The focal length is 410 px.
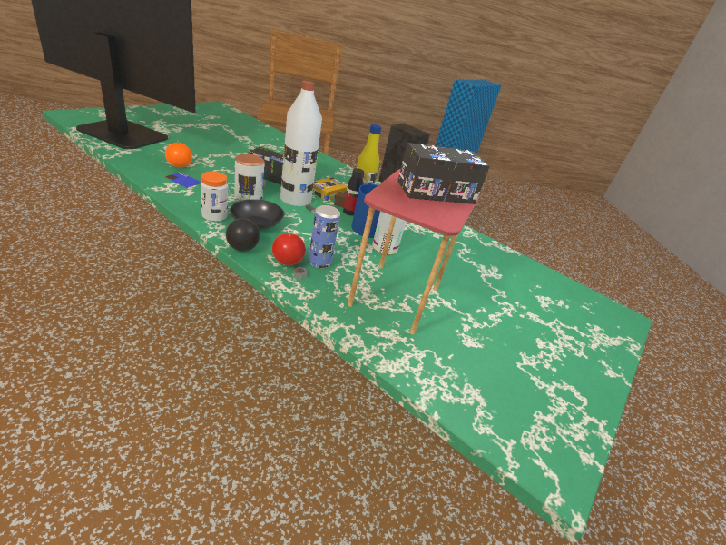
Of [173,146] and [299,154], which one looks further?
[173,146]

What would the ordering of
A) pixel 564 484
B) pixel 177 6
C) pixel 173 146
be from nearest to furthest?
pixel 564 484
pixel 177 6
pixel 173 146

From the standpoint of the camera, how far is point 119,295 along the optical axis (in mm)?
1588

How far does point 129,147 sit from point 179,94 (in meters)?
0.232

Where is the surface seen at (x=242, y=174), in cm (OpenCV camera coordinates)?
(-30.7, -24.9, 103.7)

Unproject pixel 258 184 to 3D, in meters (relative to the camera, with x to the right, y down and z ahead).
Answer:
(-0.275, -0.230, 1.066)

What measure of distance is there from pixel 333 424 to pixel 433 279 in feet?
2.611

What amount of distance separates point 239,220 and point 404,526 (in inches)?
35.88

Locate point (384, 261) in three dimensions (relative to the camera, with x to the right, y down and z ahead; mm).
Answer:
(49, -26, 943)

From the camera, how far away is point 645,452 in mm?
1459

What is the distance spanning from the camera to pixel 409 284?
92.1cm

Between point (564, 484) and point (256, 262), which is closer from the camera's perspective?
point (564, 484)

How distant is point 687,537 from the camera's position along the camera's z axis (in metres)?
1.229

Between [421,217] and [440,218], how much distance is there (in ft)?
0.115

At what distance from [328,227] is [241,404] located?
762 mm

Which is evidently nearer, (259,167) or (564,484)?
(564,484)

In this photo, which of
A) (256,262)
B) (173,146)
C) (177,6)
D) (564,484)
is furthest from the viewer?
(173,146)

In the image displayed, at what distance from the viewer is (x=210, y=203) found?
94.2 centimetres

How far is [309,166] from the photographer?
1070 mm

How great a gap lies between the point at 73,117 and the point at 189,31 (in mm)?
589

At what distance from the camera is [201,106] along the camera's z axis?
65.82 inches

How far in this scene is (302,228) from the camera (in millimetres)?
1032

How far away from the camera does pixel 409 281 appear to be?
93.3 centimetres
